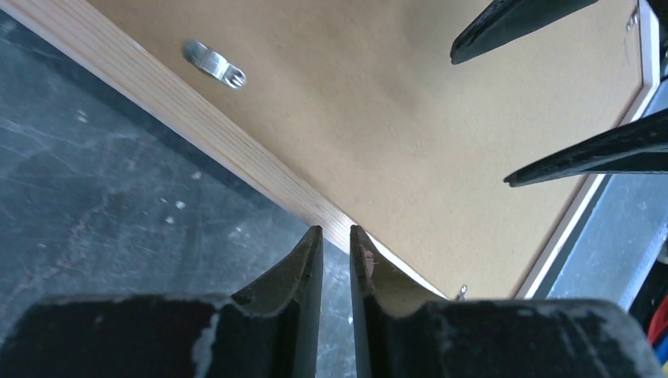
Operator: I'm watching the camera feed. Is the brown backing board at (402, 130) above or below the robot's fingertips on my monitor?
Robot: Above.
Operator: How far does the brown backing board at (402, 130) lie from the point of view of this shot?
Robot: 18.3 centimeters.
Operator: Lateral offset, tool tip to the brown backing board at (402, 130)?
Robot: 3.6 centimeters right.
